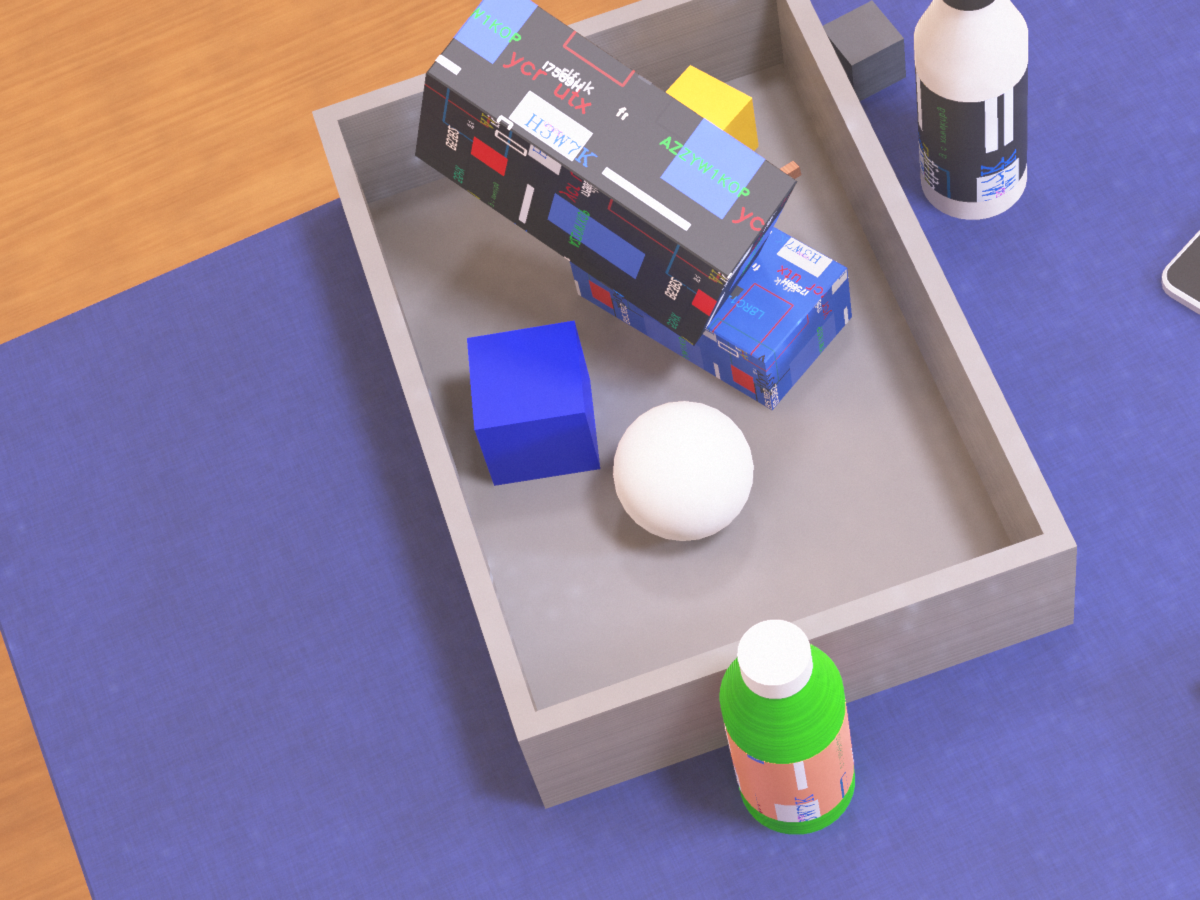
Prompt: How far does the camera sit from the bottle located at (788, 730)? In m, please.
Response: Estimated at 1.05 metres.

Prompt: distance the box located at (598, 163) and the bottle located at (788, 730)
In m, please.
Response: ~0.27 metres

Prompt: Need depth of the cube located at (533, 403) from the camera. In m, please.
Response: The camera is 1.20 metres from the cube located at (533, 403).

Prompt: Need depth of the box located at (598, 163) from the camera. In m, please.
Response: 1.13 metres from the camera.

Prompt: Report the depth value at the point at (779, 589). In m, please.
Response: The camera is 1.19 metres from the point at (779, 589).

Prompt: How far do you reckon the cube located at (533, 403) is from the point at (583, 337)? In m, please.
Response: Around 0.09 metres, point to point.

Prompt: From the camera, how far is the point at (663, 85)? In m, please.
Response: The depth is 1.34 metres.

